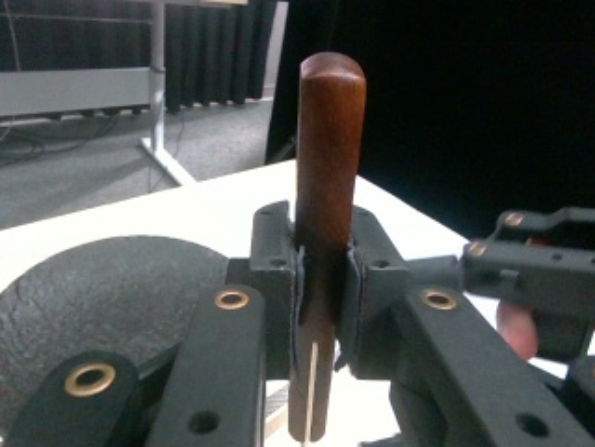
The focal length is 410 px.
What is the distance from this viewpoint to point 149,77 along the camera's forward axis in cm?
163.2

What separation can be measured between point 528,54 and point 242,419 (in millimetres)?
867

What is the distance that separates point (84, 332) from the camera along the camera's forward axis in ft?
0.961

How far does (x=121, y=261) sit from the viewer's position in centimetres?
35.1

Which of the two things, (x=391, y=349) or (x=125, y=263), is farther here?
(x=125, y=263)

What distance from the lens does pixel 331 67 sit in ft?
0.240

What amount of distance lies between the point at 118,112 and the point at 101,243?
206.6 centimetres

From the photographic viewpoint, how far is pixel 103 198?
1518 mm

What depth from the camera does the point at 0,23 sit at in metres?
1.502

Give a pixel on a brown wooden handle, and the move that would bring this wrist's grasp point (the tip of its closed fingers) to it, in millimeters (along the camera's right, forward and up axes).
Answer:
(326, 168), offset (3, -35, 18)

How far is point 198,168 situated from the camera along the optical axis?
72.80 inches

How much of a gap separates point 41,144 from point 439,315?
82.00 inches

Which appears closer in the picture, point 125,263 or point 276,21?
point 125,263

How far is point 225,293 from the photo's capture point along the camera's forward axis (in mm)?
73

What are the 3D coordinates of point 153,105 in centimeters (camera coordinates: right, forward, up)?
(-62.6, 171.2, 51.1)

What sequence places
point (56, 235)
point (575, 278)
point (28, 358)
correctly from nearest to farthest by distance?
point (575, 278)
point (28, 358)
point (56, 235)

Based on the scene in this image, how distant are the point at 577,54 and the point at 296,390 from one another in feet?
2.640

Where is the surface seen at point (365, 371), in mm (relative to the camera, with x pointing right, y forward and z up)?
(14, 83, -30)
